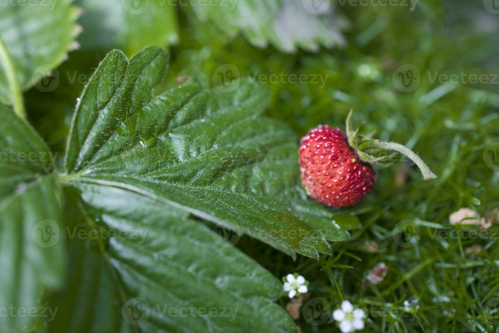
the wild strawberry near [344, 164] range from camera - 9 cm
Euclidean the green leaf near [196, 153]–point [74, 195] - 2 cm
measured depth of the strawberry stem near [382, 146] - 9 cm
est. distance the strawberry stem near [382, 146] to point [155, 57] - 4 cm
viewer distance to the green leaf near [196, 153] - 9 cm
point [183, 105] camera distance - 9 cm
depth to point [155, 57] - 9 cm
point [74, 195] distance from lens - 8 cm
